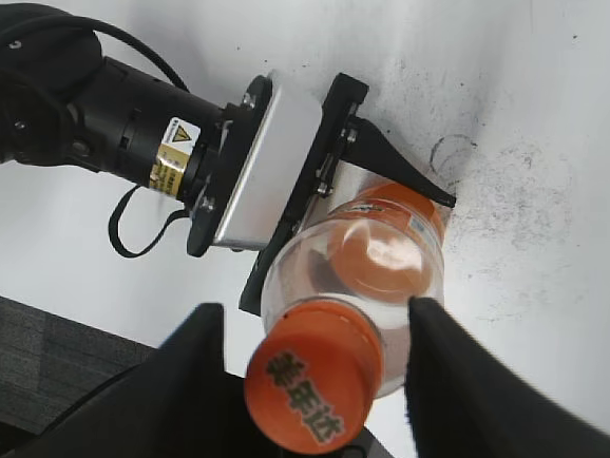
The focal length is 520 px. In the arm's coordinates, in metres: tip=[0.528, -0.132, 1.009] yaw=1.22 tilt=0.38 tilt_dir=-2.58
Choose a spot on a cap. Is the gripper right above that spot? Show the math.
Cap: pixel (313, 385)
Going straight down, the gripper lands at: (316, 341)
Error right in the picture ≈ 0.004 m
Error up in the picture ≈ -0.003 m
Picture right, in the arm's axes = (cos(yaw), sin(yaw)) = (cos(1.22), sin(1.22)) = (0.344, 0.939)
Picture up, in the arm's axes = (-sin(yaw), cos(yaw)) = (-0.939, 0.344)
Move = error right * picture right + error up * picture up = 0.004 * (0.344, 0.939) + (-0.003) * (-0.939, 0.344) = (0.004, 0.003) m
Target = tip + move = (0.528, -0.132) + (0.004, 0.003) = (0.532, -0.129) m
Length of the move = sqrt(0.004^2 + 0.003^2) = 0.005 m
Lined up (within 0.02 m)? 0.005 < 0.02, so yes
